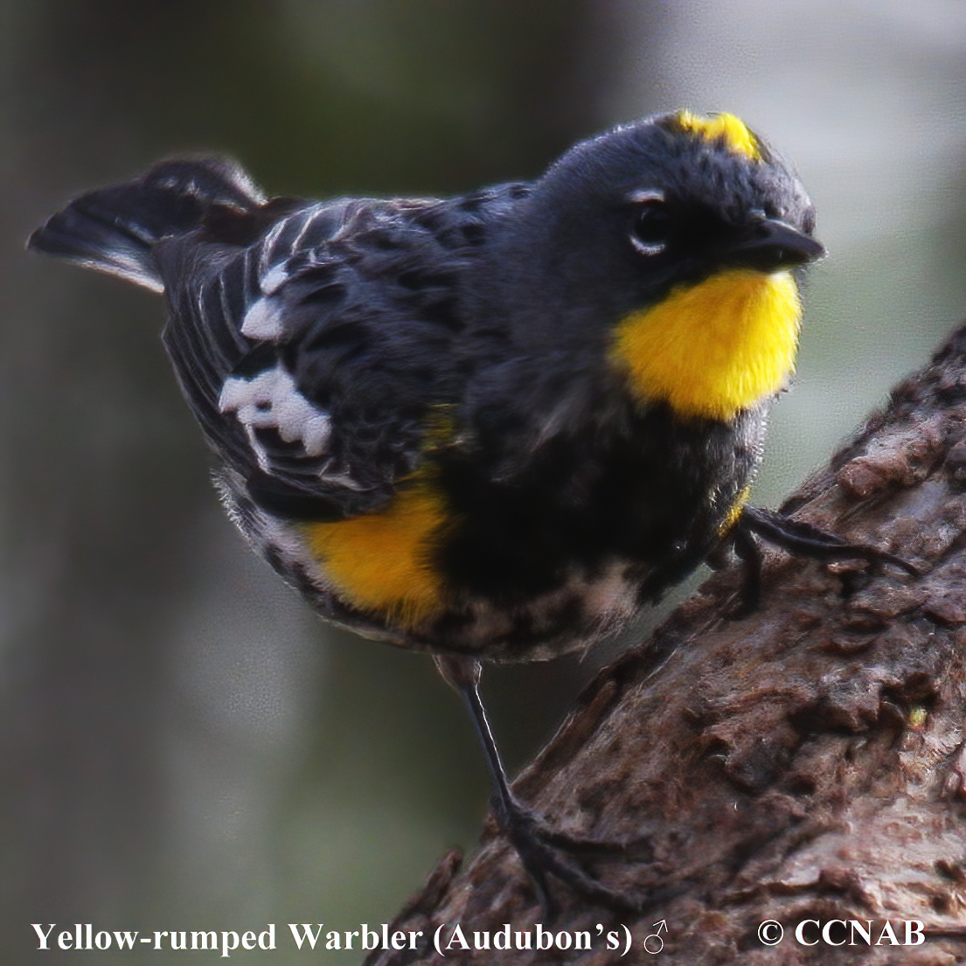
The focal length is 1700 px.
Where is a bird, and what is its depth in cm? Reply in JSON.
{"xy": [488, 387], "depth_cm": 18.0}
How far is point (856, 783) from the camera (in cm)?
16.2
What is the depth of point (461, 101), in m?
0.260
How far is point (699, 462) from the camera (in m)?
0.179
